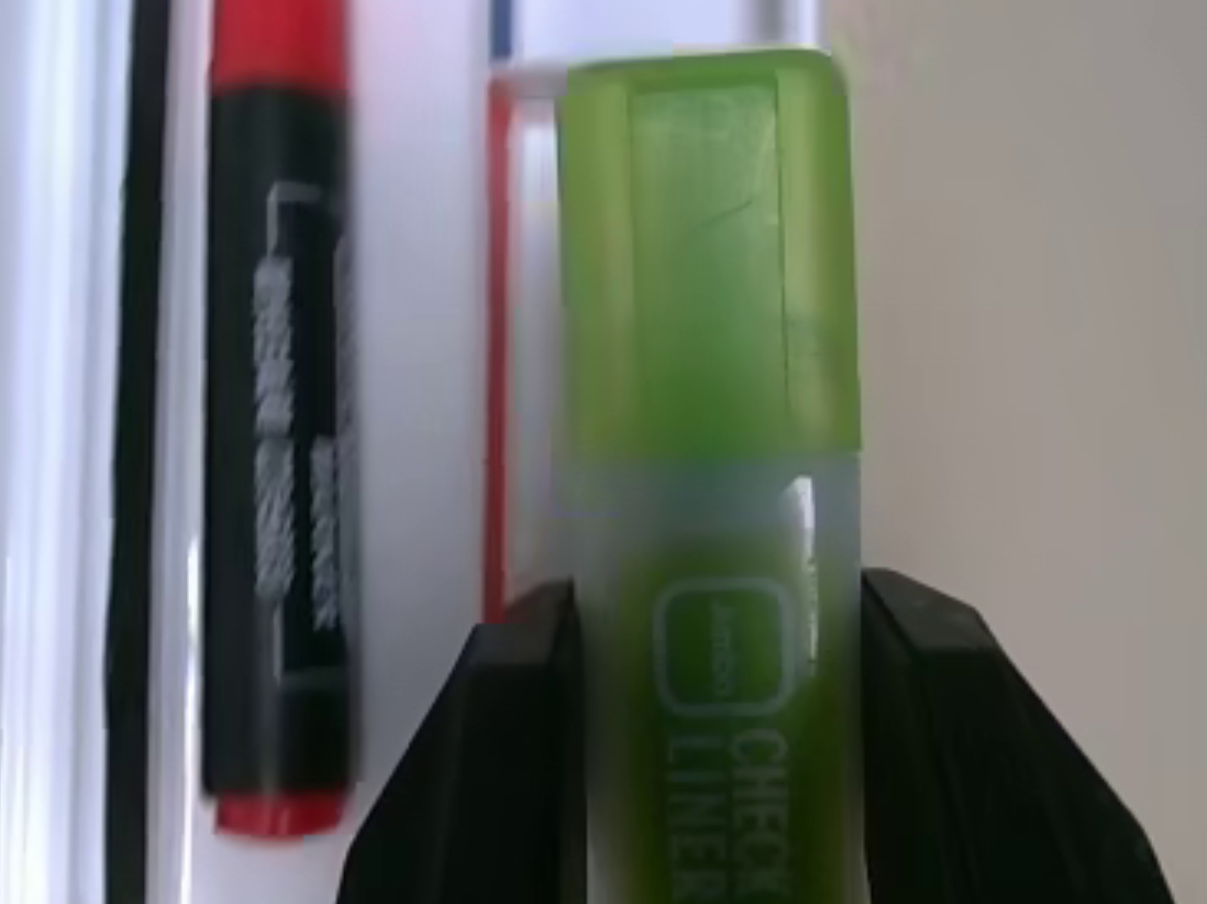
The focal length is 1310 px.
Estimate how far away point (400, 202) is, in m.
0.170
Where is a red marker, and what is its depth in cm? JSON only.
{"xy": [275, 374], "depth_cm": 15.7}
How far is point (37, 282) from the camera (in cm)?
16.0
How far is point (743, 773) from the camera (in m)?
0.114
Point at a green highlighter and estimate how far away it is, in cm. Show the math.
Position in the image: (713, 476)
Endpoints: (581, 600), (858, 592)
Size in pixels = √((858 - 581)² + (600 - 592)²) = 277 px
Actual size ≈ 2.5 cm
Depth = focal length × actual size / size in pixels = 1310 × 2.5 / 277 = 11.8 cm
